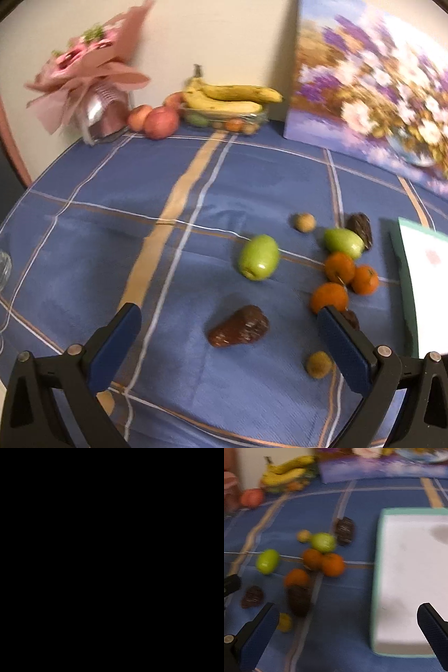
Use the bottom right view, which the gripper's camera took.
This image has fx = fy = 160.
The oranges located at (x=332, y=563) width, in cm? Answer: Somewhere near 3.7 cm.
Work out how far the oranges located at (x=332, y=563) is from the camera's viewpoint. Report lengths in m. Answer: Roughly 0.231 m.
